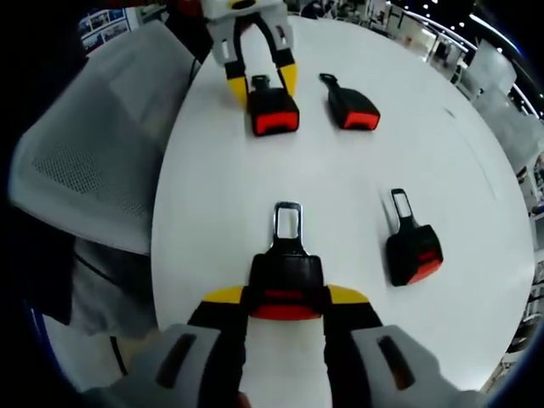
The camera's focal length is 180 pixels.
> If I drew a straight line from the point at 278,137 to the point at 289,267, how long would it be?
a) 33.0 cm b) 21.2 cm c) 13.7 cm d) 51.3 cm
c
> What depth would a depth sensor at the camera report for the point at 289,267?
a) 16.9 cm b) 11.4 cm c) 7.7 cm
b
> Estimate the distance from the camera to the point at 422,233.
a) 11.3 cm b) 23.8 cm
a
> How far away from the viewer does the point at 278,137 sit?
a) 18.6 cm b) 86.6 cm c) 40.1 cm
a
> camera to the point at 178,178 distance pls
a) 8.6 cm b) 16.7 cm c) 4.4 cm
b
